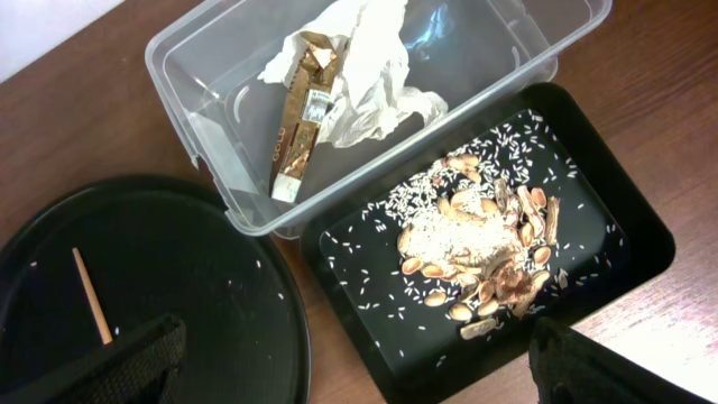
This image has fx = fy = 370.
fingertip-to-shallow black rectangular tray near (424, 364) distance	276 mm
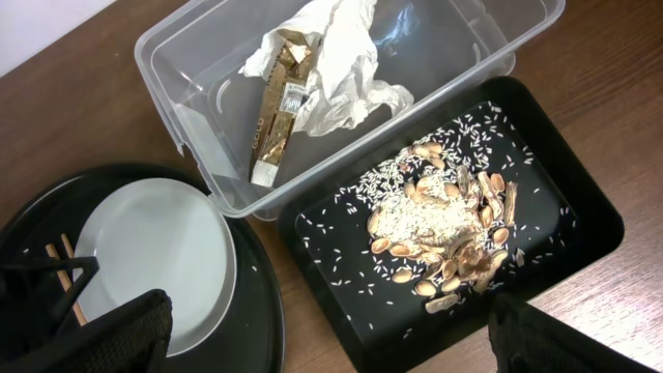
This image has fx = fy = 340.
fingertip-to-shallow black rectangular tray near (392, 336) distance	276 mm
